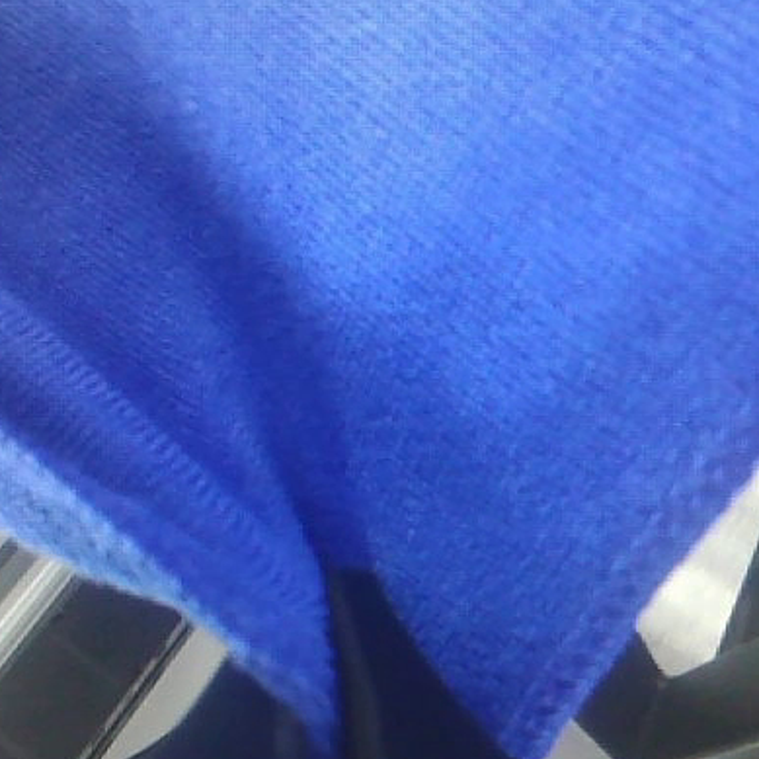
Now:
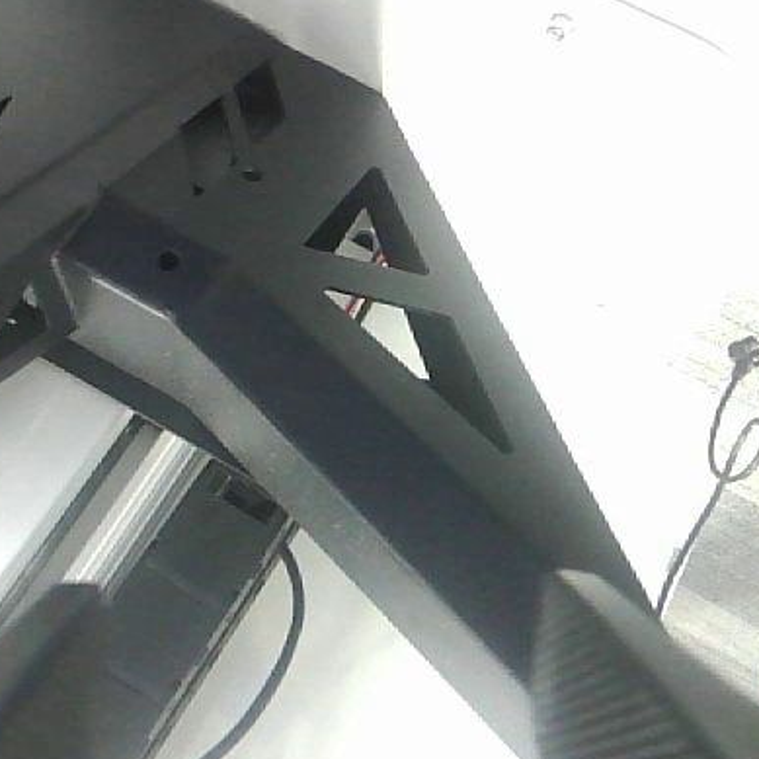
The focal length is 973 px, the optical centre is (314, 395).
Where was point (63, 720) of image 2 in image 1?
on the gripper
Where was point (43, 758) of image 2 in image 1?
on the gripper
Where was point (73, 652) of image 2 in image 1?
on the gripper
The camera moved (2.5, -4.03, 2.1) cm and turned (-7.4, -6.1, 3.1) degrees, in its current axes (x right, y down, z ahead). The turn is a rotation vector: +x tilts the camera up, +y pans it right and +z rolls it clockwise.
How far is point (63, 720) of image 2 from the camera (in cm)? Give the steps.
Same point in image 1: it moves with the camera, so can't triangulate
Depth ≈ 10.1 cm
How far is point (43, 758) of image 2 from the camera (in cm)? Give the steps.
Same point in image 1: it moves with the camera, so can't triangulate
Depth ≈ 9.6 cm
